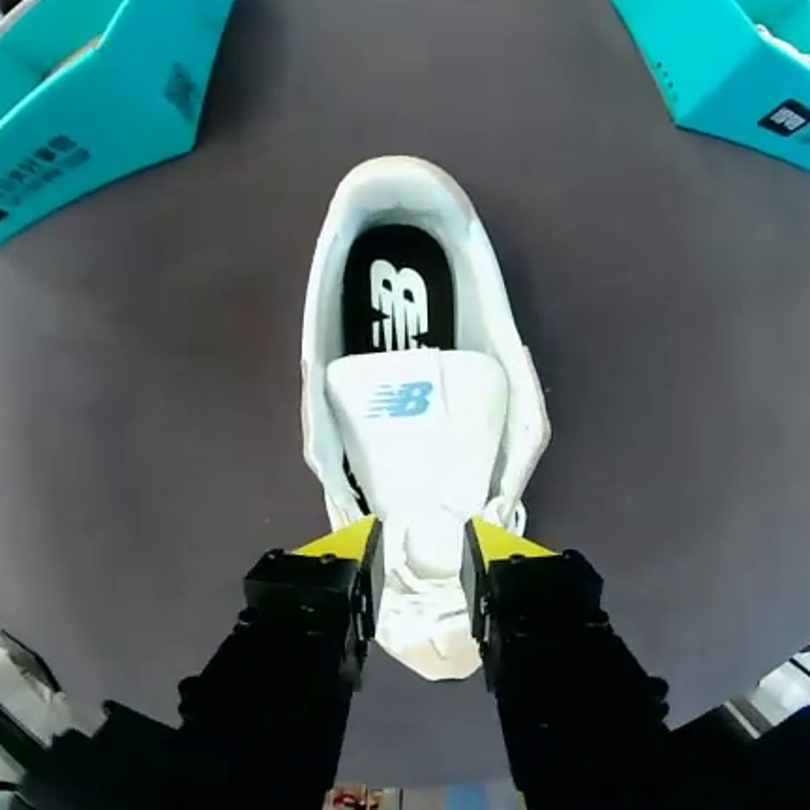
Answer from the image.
<question>How wide should I open the fingers to get around the white tongue @ (420, 413)? Answer in cm. No need to be exact. Leave out the unit.</question>
<answer>6</answer>
<question>What depth would a depth sensor at the camera report for the white tongue @ (420, 413)? Answer in cm. No need to be exact. Leave out the unit.</question>
<answer>15</answer>
<question>How much distance lies between the black insole @ (400, 297) and the white tongue @ (420, 413), point to point? Answer in cm. No need to be exact. Leave out the unit.</question>
<answer>5</answer>
<question>What's the distance from my viewpoint to the black insole @ (400, 297)? Answer in cm. No need to be exact. Leave out the unit.</question>
<answer>17</answer>
